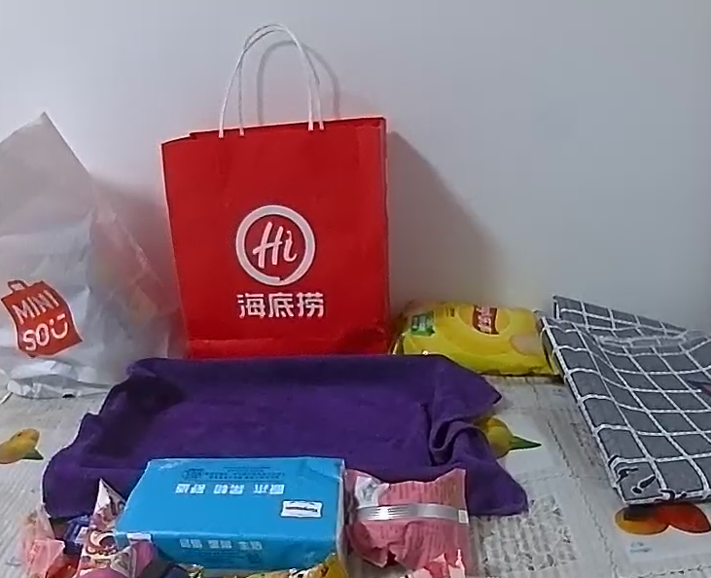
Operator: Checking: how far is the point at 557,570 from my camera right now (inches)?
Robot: Close to 14.2 inches.
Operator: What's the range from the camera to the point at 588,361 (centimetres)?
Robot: 56.7 centimetres, roughly.
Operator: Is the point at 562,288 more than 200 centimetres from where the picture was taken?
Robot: No
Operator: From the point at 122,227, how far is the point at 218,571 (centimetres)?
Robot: Around 43.1 centimetres, point to point.
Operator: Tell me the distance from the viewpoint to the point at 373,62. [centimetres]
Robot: 64.1 centimetres or so.
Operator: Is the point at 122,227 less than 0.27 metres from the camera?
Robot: No
